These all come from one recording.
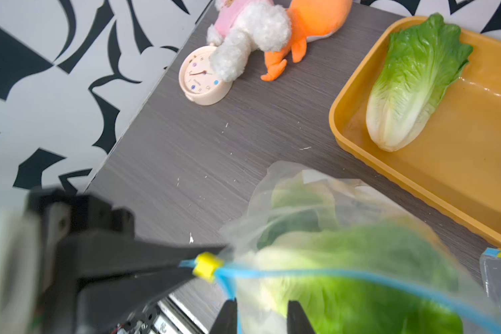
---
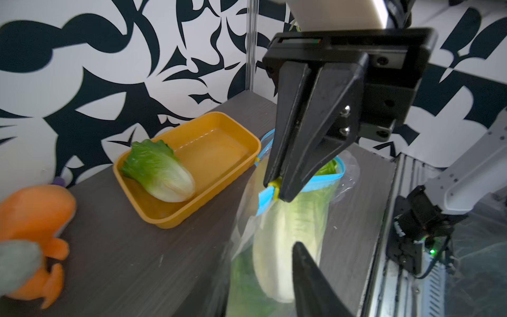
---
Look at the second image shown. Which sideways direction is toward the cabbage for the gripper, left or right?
left
